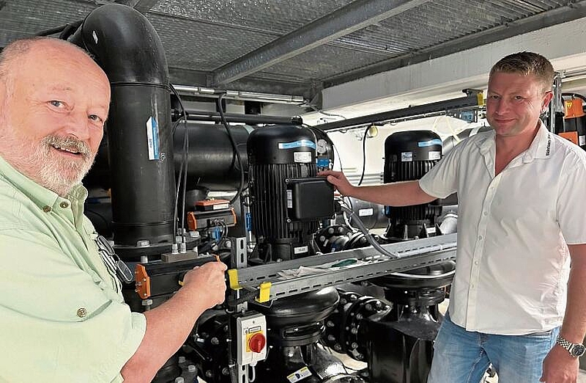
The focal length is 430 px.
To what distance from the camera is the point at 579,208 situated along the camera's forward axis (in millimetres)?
1156

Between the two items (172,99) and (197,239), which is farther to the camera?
(172,99)

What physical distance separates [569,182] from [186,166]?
4.05 feet

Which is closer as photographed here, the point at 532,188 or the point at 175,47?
the point at 532,188

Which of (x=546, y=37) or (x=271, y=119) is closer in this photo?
(x=546, y=37)

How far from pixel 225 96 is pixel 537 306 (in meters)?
1.86

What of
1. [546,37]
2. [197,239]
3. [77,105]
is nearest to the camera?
[77,105]

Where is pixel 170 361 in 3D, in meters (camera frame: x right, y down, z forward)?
(-0.37, 0.51, 1.29)

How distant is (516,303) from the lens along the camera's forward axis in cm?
125

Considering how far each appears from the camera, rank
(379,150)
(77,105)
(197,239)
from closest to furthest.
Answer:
1. (77,105)
2. (197,239)
3. (379,150)

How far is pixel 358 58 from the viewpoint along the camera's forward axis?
2.29 m

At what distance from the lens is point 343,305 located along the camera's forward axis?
6.79 ft

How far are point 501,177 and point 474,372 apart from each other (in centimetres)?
65

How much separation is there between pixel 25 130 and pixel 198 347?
43.5 inches

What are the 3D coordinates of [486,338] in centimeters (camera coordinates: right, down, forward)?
(60, 46, 134)

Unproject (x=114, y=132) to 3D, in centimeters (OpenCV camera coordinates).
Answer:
(-51, -17, 122)

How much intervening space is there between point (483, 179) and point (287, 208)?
655mm

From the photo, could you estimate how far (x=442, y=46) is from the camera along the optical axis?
2.15 meters

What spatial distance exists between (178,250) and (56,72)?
0.62 m

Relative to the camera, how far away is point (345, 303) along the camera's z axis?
208 centimetres

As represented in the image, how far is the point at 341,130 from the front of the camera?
10.3ft

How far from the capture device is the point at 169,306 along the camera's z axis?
83 centimetres

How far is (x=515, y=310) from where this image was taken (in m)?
1.26
